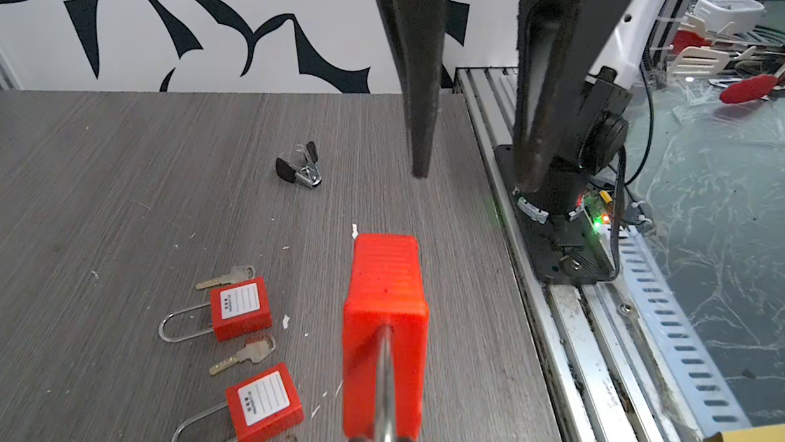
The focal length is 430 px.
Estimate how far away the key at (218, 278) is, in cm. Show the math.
True size ≈ 5.5 cm
Edges: (195, 285), (254, 269)
Apparent size = √((254 - 195)² + (285 - 269)²) = 61 px
Distance from the camera = focal length · true size / apparent size = 430 · 5.5 / 61 = 38.8 cm
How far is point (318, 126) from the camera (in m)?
0.581
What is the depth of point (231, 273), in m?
0.401
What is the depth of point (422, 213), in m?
0.466
